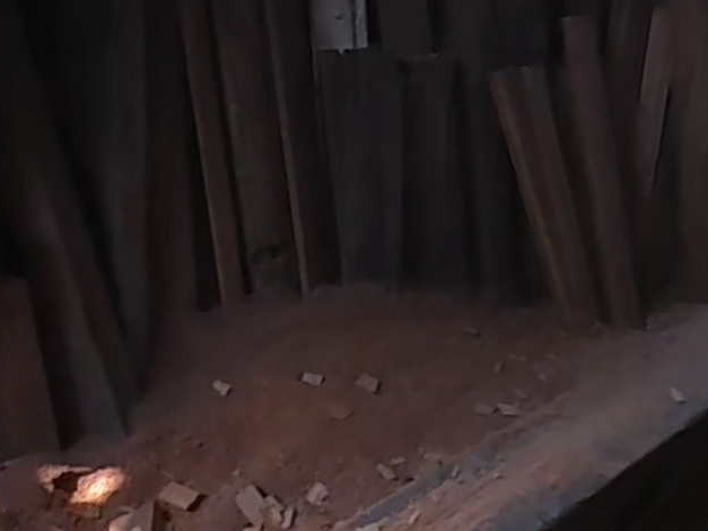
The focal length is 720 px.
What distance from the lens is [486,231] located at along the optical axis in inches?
70.18

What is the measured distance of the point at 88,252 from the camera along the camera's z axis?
139.9 centimetres

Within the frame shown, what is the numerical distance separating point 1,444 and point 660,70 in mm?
1819

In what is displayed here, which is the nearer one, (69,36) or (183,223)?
(69,36)

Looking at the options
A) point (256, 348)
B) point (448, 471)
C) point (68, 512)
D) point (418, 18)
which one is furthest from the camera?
point (418, 18)

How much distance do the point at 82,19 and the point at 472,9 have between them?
0.878m

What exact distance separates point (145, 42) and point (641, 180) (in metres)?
1.345

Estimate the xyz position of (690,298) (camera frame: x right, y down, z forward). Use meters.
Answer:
(0.893, 0.089, 1.968)

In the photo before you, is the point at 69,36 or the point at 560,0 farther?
the point at 560,0

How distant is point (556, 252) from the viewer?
6.073 feet

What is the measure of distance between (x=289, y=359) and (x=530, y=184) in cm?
77.6

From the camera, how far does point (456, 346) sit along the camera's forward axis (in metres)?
1.581

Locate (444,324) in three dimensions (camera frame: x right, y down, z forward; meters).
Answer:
(0.199, 0.131, 1.609)

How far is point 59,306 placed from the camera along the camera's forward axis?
4.433 feet

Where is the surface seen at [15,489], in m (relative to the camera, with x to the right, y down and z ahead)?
(-0.612, 0.406, 1.282)

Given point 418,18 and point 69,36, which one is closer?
point 69,36

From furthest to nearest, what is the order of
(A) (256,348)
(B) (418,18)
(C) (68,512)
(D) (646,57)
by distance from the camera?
(D) (646,57) > (B) (418,18) > (A) (256,348) > (C) (68,512)

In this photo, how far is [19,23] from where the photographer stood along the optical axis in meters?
1.302

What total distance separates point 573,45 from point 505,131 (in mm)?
273

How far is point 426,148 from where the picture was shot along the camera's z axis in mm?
1635

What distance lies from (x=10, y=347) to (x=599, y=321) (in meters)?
1.371

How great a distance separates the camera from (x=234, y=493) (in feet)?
4.125

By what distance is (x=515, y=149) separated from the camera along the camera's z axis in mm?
1805
